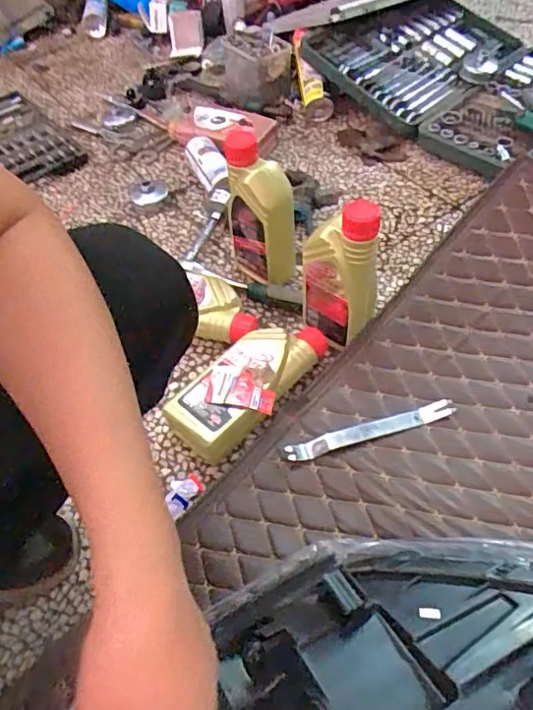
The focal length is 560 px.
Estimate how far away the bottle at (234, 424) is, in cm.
78.6
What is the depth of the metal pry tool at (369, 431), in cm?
75.1
